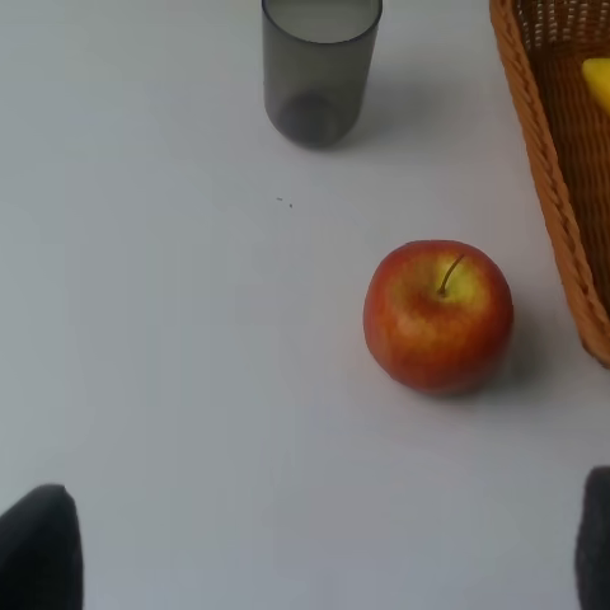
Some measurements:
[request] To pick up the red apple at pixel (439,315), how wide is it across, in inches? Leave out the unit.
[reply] 3.0
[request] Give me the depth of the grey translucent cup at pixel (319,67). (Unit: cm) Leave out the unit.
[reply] 43.3
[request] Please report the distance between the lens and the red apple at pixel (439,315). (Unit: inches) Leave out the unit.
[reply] 15.0
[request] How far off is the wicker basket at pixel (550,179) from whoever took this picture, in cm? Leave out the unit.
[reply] 43.1
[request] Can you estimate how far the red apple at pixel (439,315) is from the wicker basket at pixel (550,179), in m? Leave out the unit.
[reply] 0.113
